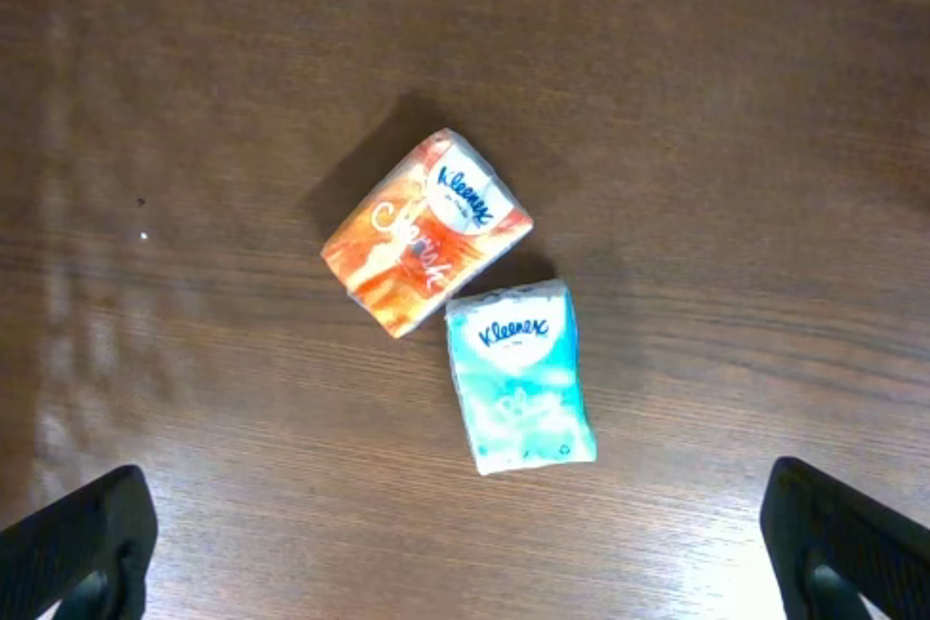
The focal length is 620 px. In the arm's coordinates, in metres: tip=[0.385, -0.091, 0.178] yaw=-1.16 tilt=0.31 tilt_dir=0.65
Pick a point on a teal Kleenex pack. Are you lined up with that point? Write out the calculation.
Teal Kleenex pack: pixel (513, 336)
Where the gripper would land: (491, 299)
Gap right in the image ≈ 0.009 m
Gap up in the image ≈ -0.014 m
Image right, in the arm's axes = (cos(yaw), sin(yaw)) = (cos(-1.16), sin(-1.16)) = (0.399, -0.917)
Image up, in the arm's axes = (-sin(yaw), cos(yaw)) = (0.917, 0.399)
Move = gap right * image right + gap up * image up = 0.009 * (0.399, -0.917) + (-0.014) * (0.917, 0.399) = (-0.009, -0.014) m
New position = tip + move = (0.385, -0.091) + (-0.009, -0.014) = (0.376, -0.105) m
Distance to move = sqrt((-0.009)^2 + (-0.014)^2) = 0.017 m
Lined up (within 0.02 m)? 0.017 < 0.02, so yes
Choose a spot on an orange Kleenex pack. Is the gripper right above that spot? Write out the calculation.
Orange Kleenex pack: pixel (437, 220)
Where the gripper would land: (491, 299)
Gap right in the image ≈ -0.022 m
Gap up in the image ≈ 0.032 m
Image right, in the arm's axes = (cos(yaw), sin(yaw)) = (cos(-1.16), sin(-1.16)) = (0.399, -0.917)
Image up, in the arm's axes = (-sin(yaw), cos(yaw)) = (0.917, 0.399)
Move = gap right * image right + gap up * image up = -0.022 * (0.399, -0.917) + 0.032 * (0.917, 0.399) = (0.021, 0.033) m
New position = tip + move = (0.385, -0.091) + (0.021, 0.033) = (0.406, -0.058) m
Distance to move = sqrt(0.021^2 + 0.033^2) = 0.039 m
Lined up (within 0.02 m)? 0.039 >= 0.02, so no
